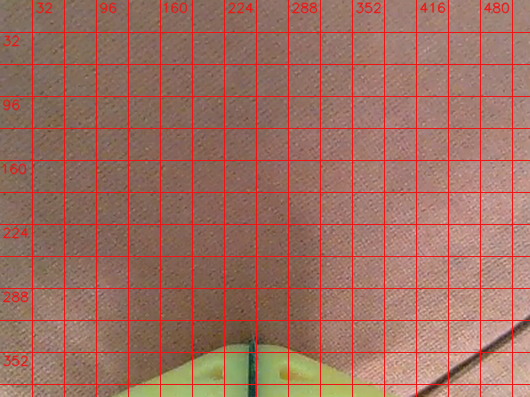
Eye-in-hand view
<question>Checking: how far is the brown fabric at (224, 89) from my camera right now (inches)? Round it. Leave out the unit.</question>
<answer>3</answer>
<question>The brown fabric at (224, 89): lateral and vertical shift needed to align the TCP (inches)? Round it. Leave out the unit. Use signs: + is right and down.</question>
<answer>0, -2</answer>
